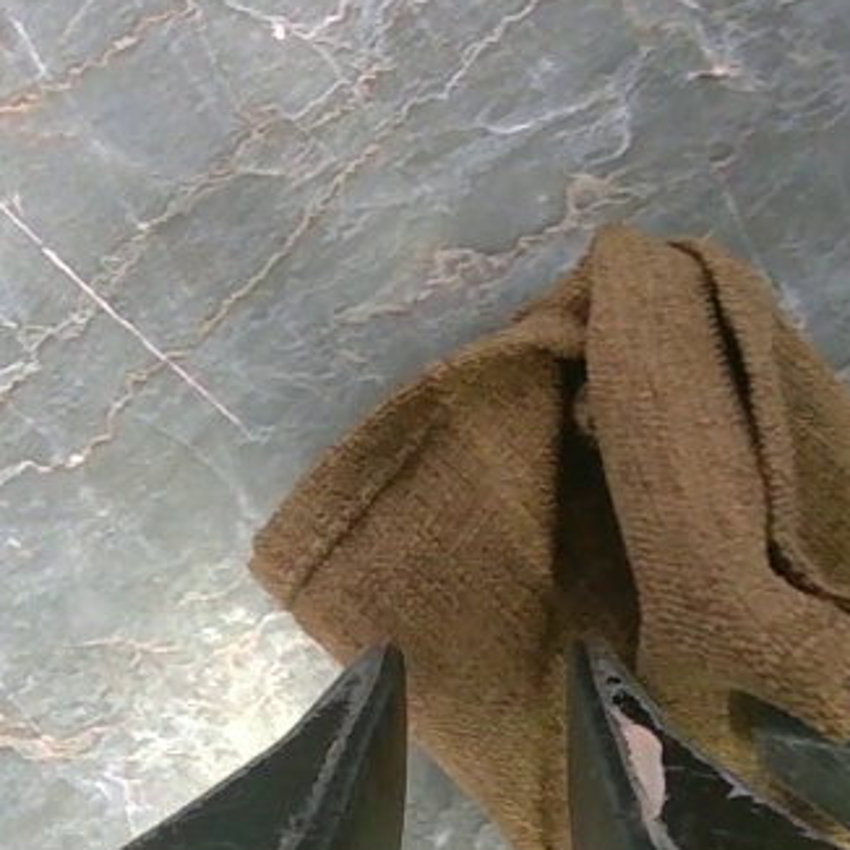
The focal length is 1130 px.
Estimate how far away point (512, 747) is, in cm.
16.2
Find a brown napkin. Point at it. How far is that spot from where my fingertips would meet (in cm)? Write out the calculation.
Where the fingertips would meet: at (483, 675), depth ~ 14.9 cm
Brown napkin: at (629, 483), depth ~ 12.8 cm
Ahead = object depth - fingertip depth = 12.8 - 14.9 = -2.1 cm
Right of the fingertips ~ 1.7 cm
Down from the fingertips ~ -2.4 cm
Total distance = sqrt(ahead**2 + right**2 + down**2) = sqrt((-2.1)**2 + 1.7**2 + (-2.4)**2) = 3.6 cm
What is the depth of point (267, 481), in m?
0.179
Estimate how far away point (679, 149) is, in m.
0.174
